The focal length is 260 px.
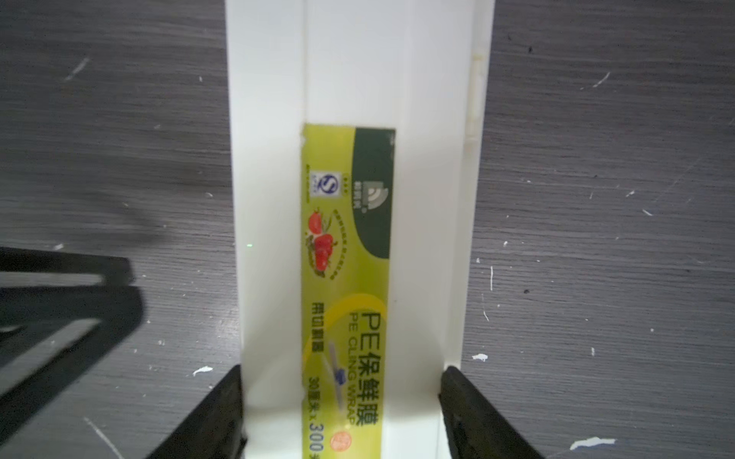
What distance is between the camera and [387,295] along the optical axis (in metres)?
0.085

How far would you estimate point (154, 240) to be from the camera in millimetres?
184

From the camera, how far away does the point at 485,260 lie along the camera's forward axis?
6.95 inches

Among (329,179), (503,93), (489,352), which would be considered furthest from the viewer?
(489,352)

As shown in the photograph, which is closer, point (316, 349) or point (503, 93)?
point (316, 349)

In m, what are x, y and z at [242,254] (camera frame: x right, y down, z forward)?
(-0.035, 0.007, 0.077)

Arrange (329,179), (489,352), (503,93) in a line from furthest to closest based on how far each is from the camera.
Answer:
1. (489,352)
2. (503,93)
3. (329,179)

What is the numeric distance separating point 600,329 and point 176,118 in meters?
0.321

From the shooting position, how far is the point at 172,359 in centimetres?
19.8

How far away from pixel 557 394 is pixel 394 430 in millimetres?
171

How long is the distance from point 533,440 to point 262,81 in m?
0.275

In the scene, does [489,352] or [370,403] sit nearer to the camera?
[370,403]

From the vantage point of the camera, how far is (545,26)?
0.510 feet

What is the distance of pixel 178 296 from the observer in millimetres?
190

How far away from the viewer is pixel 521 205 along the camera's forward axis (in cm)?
17.1

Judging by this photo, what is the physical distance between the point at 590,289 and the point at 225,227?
256 mm

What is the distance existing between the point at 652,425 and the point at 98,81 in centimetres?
45.1

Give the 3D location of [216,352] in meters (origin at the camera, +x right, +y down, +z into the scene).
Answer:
(-0.108, 0.086, 0.195)

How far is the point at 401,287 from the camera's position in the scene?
0.085 meters

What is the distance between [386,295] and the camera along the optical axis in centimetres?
8.5

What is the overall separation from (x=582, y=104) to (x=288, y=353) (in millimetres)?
211

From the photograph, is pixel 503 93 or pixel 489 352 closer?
pixel 503 93

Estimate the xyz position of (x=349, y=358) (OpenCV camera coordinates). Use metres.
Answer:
(-0.003, 0.039, 0.085)
